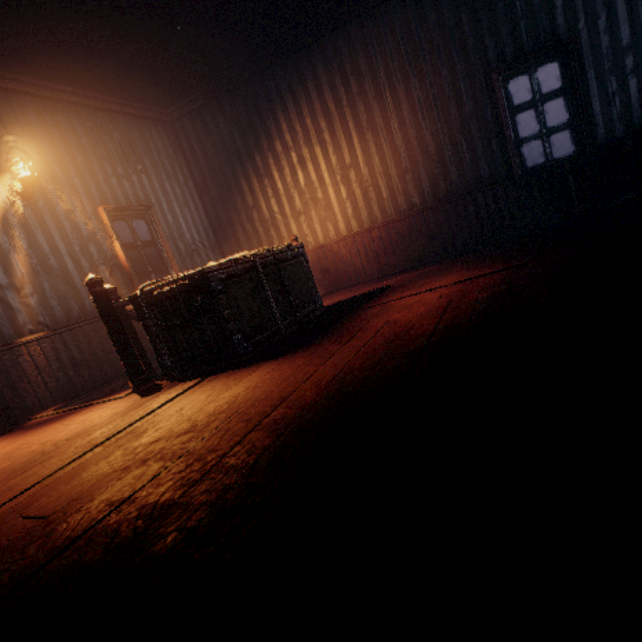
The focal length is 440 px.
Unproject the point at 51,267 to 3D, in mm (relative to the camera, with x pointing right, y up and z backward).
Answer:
(-3349, 641, -5830)

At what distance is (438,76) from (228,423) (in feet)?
21.1

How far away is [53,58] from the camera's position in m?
6.00

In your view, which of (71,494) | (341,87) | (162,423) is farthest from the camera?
(341,87)

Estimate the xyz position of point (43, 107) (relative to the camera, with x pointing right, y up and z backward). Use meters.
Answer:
(-3.66, 2.80, -6.40)

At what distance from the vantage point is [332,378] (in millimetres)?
2508

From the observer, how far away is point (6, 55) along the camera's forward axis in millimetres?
5667

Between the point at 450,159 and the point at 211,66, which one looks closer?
the point at 450,159

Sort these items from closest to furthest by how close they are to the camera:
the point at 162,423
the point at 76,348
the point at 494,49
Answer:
the point at 162,423 < the point at 76,348 < the point at 494,49

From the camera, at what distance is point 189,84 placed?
7.85 m

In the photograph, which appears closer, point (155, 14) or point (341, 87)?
point (155, 14)

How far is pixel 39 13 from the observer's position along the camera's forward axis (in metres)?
5.16

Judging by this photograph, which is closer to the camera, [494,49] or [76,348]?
[76,348]

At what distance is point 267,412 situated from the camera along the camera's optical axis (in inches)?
90.9

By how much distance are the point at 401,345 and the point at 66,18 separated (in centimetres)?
546

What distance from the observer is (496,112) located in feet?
21.6

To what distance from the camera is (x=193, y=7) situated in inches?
232

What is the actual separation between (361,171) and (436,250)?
1808mm

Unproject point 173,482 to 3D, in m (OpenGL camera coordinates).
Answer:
(-0.60, -0.67, -1.80)

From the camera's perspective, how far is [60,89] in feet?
21.7

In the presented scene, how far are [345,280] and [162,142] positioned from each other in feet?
13.3

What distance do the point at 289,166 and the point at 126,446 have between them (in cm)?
641

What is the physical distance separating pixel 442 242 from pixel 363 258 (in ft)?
4.52
